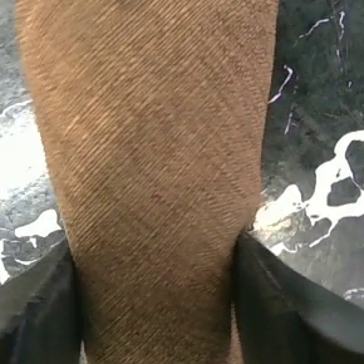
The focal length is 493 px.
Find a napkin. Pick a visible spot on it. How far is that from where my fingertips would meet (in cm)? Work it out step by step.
Where the fingertips would meet: pixel (159, 240), depth ~ 14.9 cm
Napkin: pixel (155, 108), depth ~ 10.9 cm
Forward = object depth - fingertip depth = 10.9 - 14.9 = -4.0 cm
Right of the fingertips ~ -0.1 cm
Down from the fingertips ~ -3.4 cm
Distance = sqrt(forward**2 + right**2 + down**2) = sqrt((-4.0)**2 + (-0.1)**2 + (-3.4)**2) = 5.3 cm
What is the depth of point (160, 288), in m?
0.119
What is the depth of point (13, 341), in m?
0.071
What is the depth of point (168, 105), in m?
0.109
